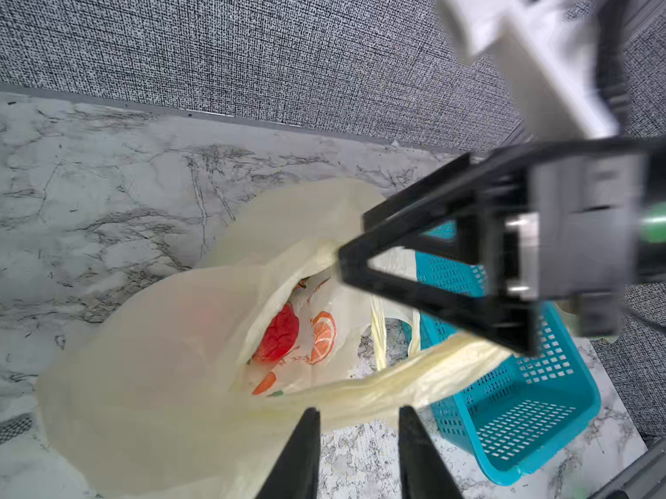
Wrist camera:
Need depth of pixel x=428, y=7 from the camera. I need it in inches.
Approximately 19.8 in.
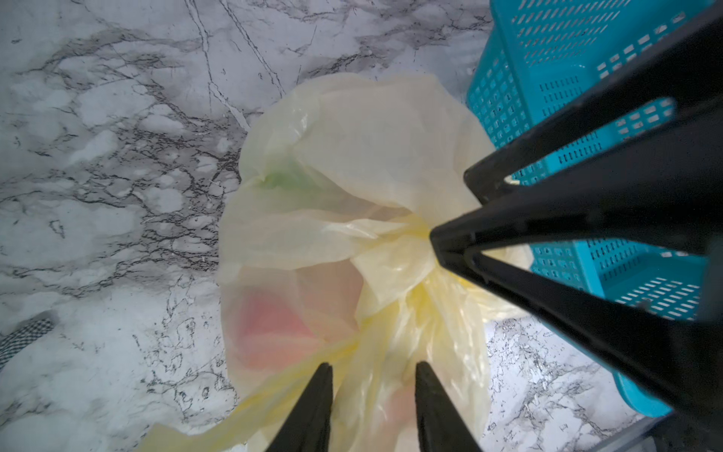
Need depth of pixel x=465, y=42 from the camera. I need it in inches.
Approximately 12.1 in.
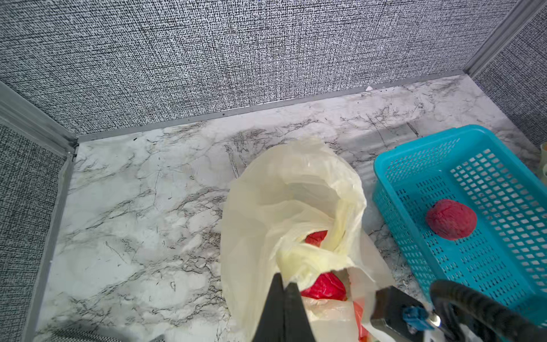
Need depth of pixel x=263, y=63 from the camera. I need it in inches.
Approximately 17.8 in.
